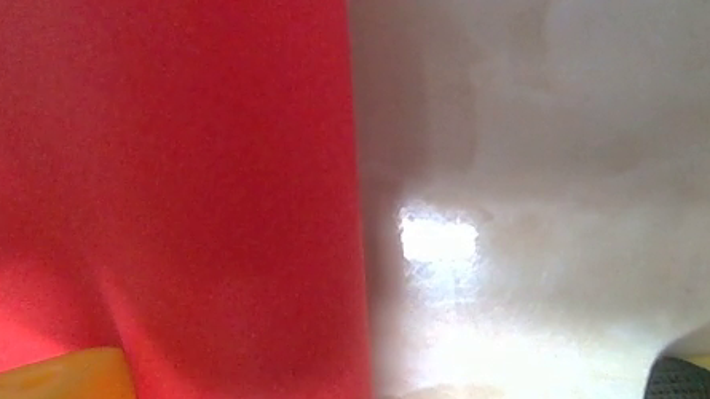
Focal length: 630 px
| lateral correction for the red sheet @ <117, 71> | left |
